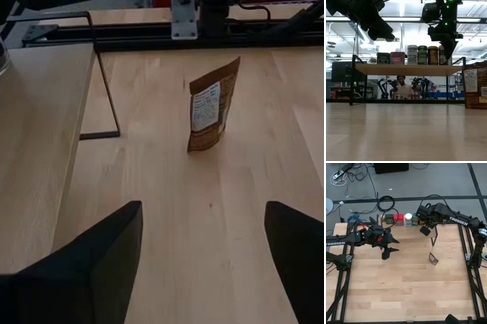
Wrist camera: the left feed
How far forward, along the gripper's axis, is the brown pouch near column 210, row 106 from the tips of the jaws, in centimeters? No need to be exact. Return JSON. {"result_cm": 26}
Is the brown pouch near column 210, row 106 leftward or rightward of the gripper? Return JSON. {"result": "right"}
